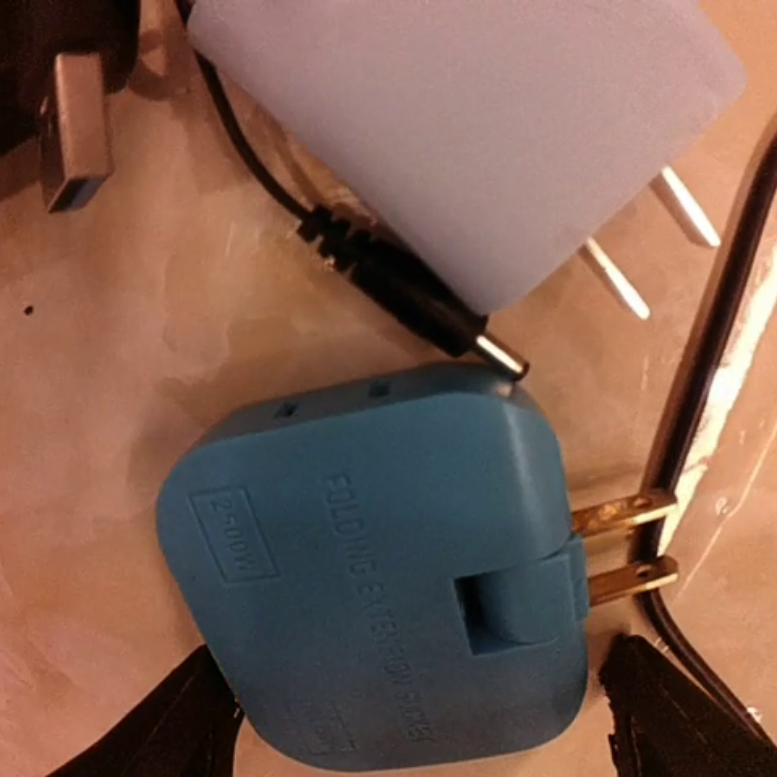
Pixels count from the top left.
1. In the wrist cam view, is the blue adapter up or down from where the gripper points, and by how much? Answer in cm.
3.7 centimeters up
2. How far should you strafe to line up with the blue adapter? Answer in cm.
0.6 centimeters to the left
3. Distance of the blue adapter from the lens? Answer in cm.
7.1 centimeters
